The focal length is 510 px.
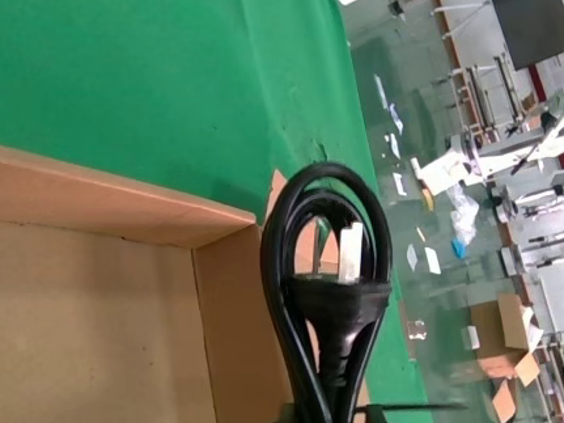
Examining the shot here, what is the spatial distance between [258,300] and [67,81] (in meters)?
0.15

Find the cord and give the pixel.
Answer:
(327, 273)

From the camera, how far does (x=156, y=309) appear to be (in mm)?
279

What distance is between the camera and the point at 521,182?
20.543 ft

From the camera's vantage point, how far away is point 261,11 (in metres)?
0.52

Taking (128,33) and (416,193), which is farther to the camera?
(416,193)

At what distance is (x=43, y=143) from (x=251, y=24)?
11.54 inches

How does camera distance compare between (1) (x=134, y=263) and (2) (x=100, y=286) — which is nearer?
(2) (x=100, y=286)

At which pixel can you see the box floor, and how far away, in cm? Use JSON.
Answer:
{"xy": [42, 358], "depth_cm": 21.6}

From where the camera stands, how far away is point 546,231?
240.19 inches

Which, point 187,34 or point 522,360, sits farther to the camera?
point 522,360

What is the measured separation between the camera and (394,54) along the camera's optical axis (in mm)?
4228

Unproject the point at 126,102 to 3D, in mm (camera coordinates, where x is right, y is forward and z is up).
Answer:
(-92, 310, 64)

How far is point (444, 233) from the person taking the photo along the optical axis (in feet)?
13.14

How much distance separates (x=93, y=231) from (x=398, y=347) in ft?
1.38

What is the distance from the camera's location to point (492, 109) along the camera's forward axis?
5.71 meters

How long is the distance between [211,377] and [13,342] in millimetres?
120

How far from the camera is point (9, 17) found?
0.833 ft

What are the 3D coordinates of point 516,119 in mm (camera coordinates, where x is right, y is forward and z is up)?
(2440, 5246, 954)
